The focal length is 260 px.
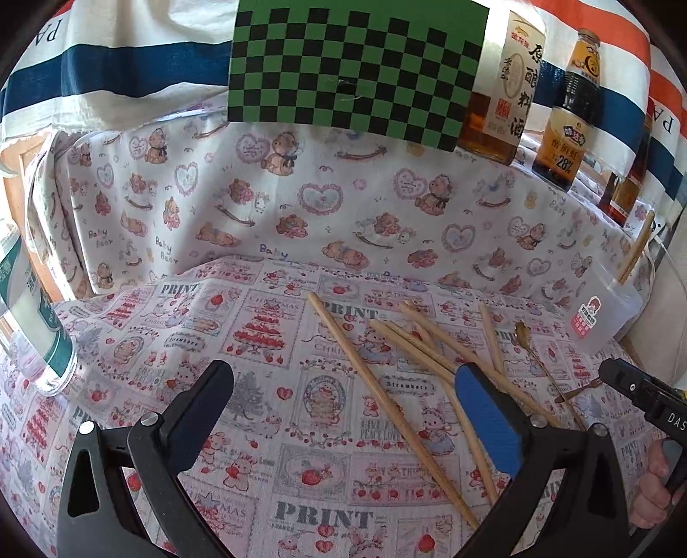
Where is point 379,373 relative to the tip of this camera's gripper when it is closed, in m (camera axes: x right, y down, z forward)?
(0.028, 0.030, 0.058)

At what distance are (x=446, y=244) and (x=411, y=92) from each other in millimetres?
146

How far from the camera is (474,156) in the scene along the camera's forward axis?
0.191 m

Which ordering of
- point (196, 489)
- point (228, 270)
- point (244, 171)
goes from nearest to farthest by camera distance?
point (196, 489)
point (244, 171)
point (228, 270)

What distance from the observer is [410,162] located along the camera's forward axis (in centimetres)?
19.2

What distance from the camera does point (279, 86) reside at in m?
0.141

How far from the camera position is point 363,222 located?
0.228 meters

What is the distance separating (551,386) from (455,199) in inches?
8.30

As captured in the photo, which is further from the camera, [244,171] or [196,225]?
[196,225]

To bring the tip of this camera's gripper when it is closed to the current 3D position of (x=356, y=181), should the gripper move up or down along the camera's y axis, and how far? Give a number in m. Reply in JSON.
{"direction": "up", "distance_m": 0.120}

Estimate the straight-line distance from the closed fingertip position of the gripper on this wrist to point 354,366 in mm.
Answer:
62

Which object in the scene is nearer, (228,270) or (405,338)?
(405,338)

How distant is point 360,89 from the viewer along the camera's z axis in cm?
14.2

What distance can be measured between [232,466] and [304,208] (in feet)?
0.667

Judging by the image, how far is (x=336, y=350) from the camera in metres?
0.199

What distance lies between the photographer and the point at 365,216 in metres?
0.223

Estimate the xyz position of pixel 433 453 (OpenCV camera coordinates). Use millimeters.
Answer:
(60, 110, 142)

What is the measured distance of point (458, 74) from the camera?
126 millimetres

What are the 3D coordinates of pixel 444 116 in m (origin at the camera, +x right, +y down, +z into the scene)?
(0.073, -0.123, 0.150)

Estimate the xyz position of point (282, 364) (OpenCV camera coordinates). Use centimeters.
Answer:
(-4.3, 5.6, 18.1)

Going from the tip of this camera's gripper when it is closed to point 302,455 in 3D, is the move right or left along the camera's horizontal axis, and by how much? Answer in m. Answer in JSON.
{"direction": "left", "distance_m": 0.023}

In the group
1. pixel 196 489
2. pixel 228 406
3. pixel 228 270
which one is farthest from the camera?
pixel 228 270

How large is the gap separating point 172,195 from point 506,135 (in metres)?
0.329

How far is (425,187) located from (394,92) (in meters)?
0.086

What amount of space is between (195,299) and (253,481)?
16.5 centimetres

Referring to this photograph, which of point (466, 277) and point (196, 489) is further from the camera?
point (466, 277)

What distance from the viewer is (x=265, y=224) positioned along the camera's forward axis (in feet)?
0.767
